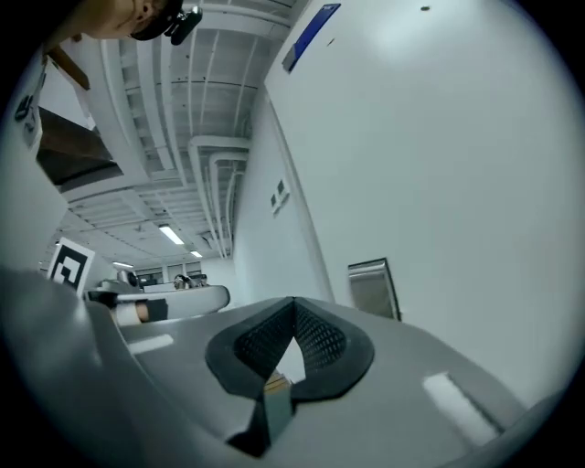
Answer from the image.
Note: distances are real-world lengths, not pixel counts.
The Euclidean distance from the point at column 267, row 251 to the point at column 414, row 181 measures 81.3 cm.
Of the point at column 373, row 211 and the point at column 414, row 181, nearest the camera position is the point at column 414, row 181.
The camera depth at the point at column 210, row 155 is 96.0 cm.
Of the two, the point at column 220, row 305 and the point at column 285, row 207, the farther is the point at column 285, row 207.
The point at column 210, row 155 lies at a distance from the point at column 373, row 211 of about 128.3 cm.
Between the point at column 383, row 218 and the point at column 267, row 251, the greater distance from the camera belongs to the point at column 267, row 251.
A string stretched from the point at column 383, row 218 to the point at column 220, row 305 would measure 21.7 cm.
